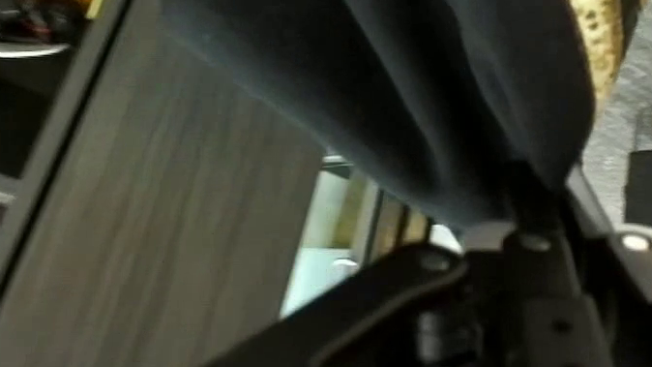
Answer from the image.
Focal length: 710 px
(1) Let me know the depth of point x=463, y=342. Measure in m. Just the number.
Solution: 0.122
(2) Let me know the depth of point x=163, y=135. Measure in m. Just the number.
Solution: 1.075
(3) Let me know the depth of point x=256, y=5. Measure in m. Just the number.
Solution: 0.175
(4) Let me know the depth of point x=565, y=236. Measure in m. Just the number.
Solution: 0.135
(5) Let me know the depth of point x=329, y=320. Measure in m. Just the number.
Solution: 0.104
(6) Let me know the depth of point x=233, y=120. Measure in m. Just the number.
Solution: 1.125
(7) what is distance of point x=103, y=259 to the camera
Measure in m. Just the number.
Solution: 1.020
